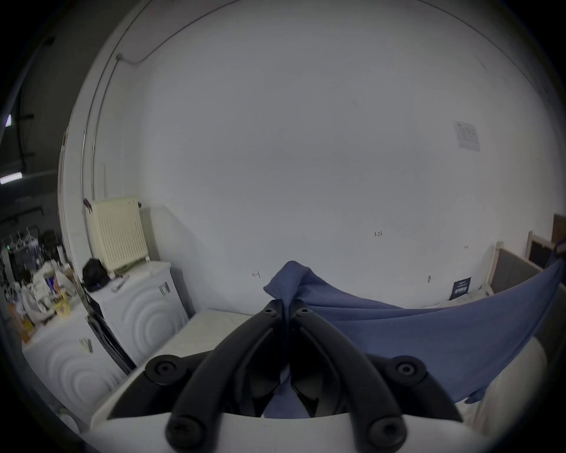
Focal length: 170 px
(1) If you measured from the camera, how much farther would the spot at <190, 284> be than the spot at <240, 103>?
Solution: 365 mm behind.
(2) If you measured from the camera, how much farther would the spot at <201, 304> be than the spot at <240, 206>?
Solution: 261 mm behind.
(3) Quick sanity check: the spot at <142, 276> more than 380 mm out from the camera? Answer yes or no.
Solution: yes
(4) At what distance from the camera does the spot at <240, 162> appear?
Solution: Looks like 799 mm.
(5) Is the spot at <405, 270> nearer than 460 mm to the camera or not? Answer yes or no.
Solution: no
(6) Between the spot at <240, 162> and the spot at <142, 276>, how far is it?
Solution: My estimate is 871 mm.
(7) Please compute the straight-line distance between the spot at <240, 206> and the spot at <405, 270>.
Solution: Around 919 mm.
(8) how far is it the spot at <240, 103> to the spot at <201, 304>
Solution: Best guess: 1376 mm.
